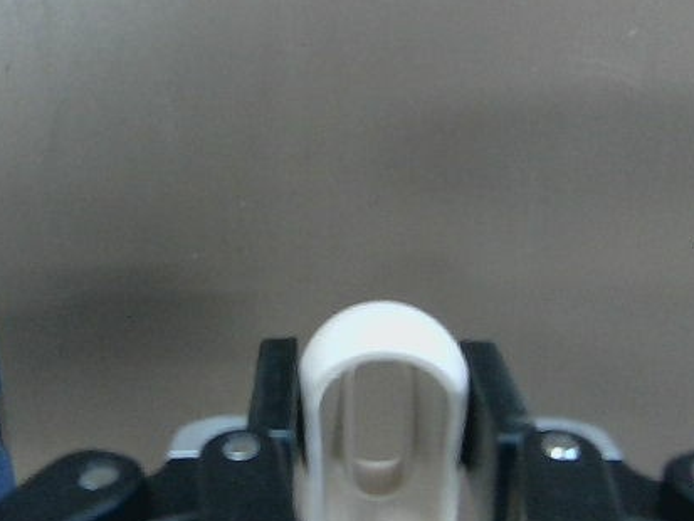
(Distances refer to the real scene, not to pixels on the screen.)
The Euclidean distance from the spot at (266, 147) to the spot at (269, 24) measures 33 millimetres.
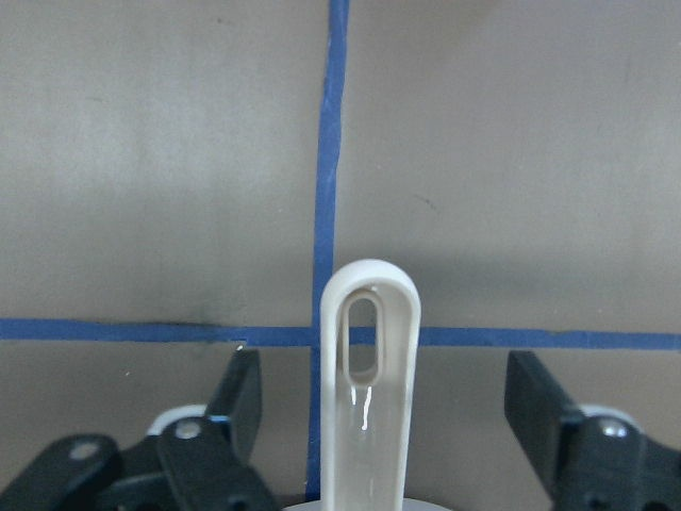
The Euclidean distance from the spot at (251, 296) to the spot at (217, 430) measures 140 millimetres.
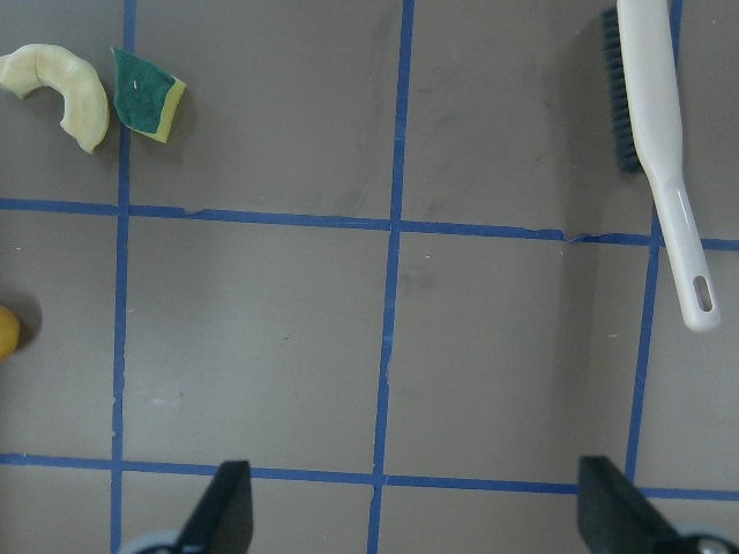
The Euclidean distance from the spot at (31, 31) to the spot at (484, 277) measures 464 millimetres.
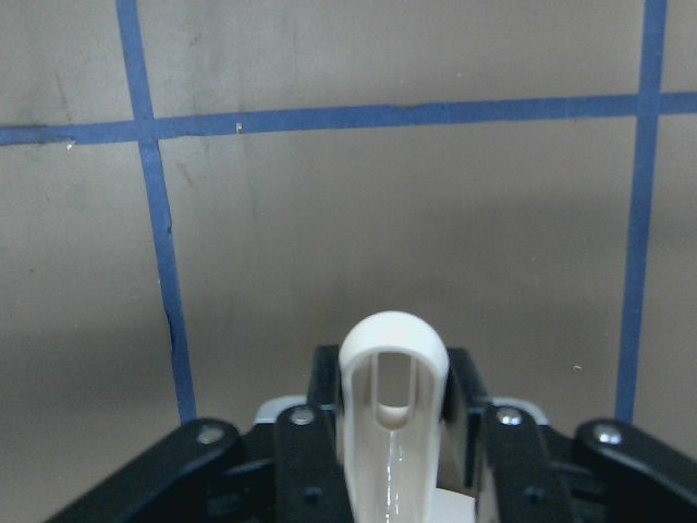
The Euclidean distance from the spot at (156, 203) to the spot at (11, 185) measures 75 millimetres.
